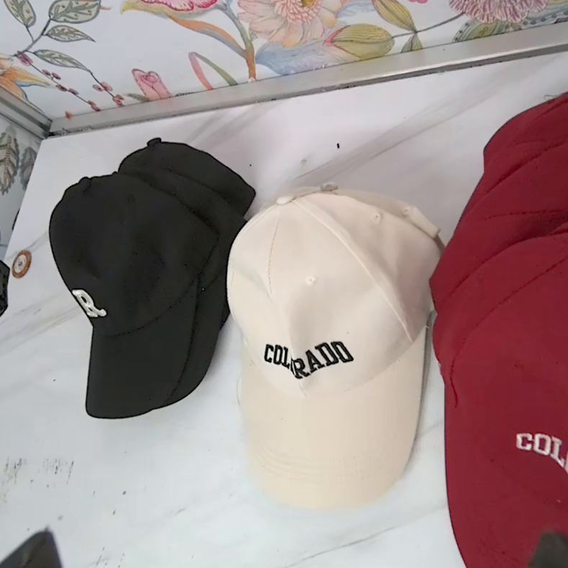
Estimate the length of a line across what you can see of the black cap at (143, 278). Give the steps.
Physical size ≈ 22.4 cm
Opposite edges: (121, 173), (169, 401)
Size in pixels = √((169 - 121)² + (401 - 173)²) = 233 px
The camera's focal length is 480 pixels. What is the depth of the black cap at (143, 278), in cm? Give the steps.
Distance from the camera = focal length × physical size / size in pixels = 480 × 22.4 / 233 = 46.1 cm
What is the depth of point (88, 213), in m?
0.506
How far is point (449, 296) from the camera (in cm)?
33.8
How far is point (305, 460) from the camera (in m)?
0.374
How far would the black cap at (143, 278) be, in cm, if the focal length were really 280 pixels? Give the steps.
Distance from the camera = focal length × physical size / size in pixels = 280 × 22.4 / 233 = 26.9 cm
